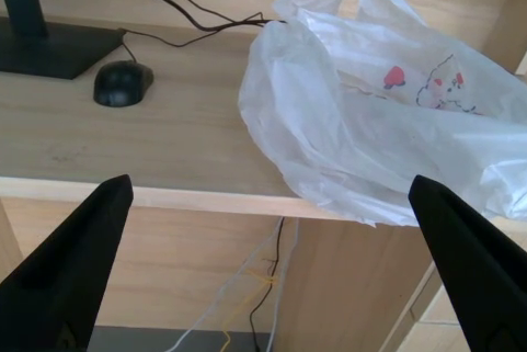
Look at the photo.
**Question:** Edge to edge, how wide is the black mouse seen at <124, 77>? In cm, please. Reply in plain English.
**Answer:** 5.9 cm wide.

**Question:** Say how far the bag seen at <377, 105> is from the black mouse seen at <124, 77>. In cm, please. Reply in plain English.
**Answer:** Straight line: 26.4 cm.

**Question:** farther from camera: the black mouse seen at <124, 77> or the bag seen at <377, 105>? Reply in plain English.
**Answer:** Farther: the black mouse

